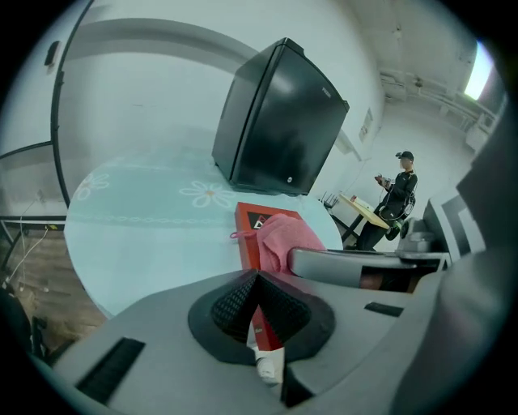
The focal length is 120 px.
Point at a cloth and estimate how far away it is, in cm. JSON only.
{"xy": [281, 233], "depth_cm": 13.5}
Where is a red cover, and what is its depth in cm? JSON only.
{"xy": [251, 216], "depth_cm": 23.6}
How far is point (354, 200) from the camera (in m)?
1.287
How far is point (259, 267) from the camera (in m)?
0.148
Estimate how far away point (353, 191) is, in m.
2.221
